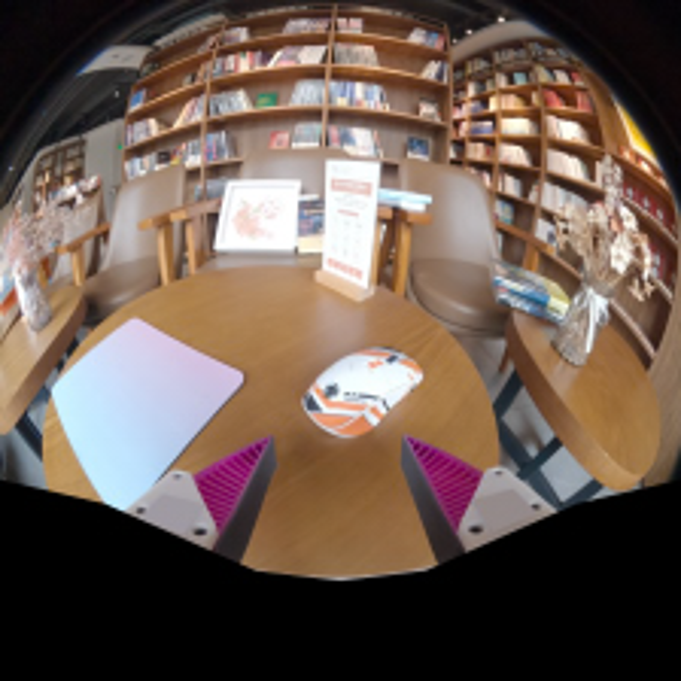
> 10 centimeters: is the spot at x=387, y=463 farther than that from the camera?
yep
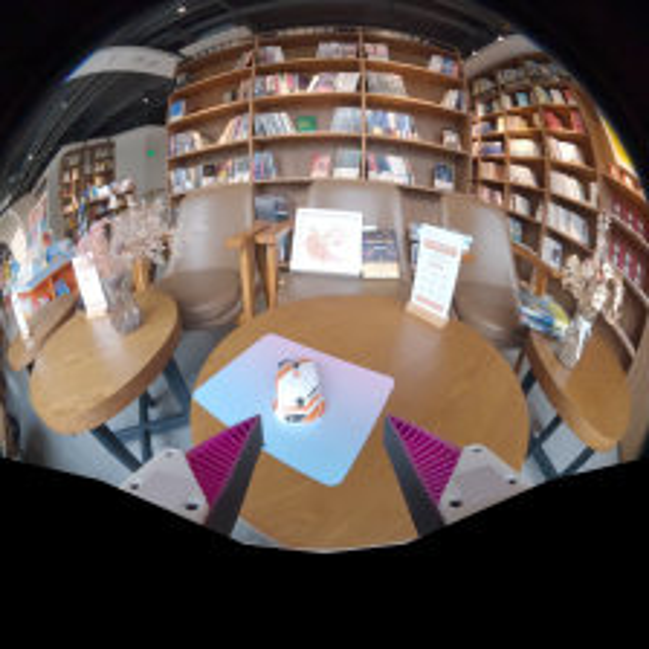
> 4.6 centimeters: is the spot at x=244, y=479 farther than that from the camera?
yep
